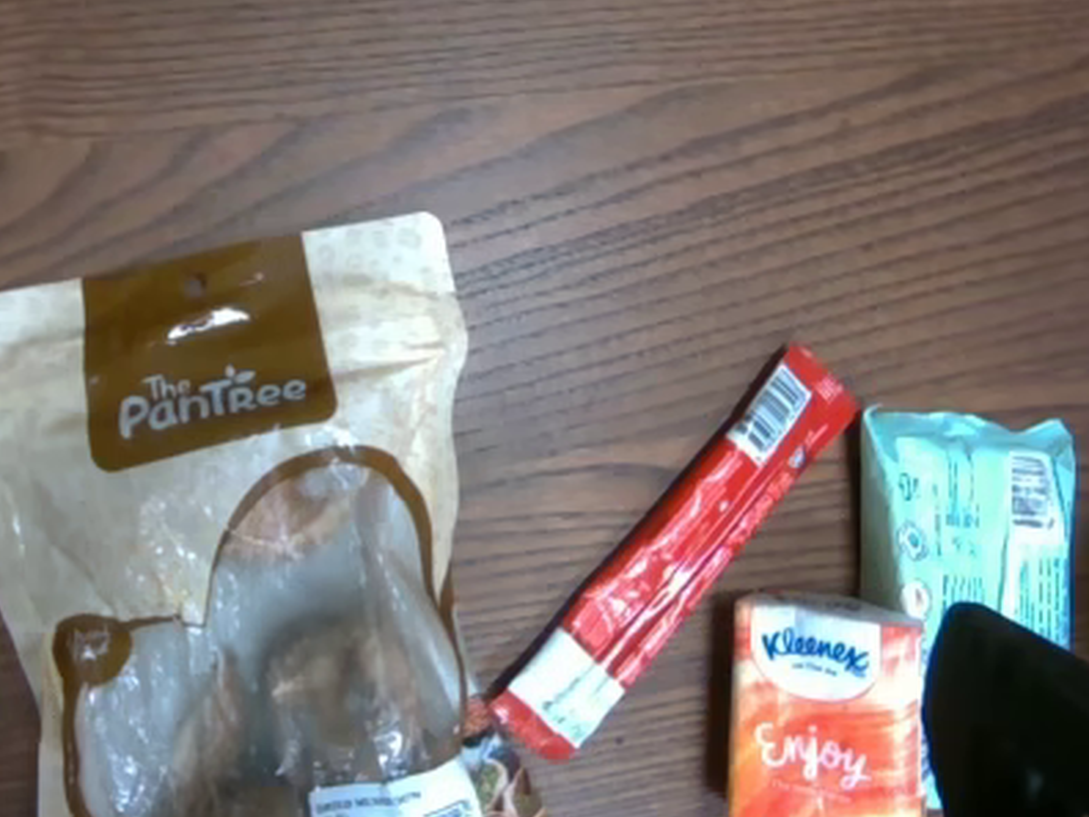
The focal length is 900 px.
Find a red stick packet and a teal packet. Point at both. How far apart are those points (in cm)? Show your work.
Red stick packet: pixel (631, 609), depth ≈ 28.6 cm
Teal packet: pixel (966, 491), depth ≈ 29.6 cm
Gap in the image plane ≈ 12.0 cm
Depth gap = 29.6 - 28.6 = 1.0 cm
Distance = sqrt(gap in the image plane^2 + depth gap^2) = sqrt(12.0^2 + 1.0^2) = 12.0 cm
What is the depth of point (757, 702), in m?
0.276
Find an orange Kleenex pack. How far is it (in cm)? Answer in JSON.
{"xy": [826, 683], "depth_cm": 26.7}
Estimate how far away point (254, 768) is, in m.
0.255
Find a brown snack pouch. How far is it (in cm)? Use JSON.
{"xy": [202, 449], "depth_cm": 25.2}
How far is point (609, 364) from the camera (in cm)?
30.2
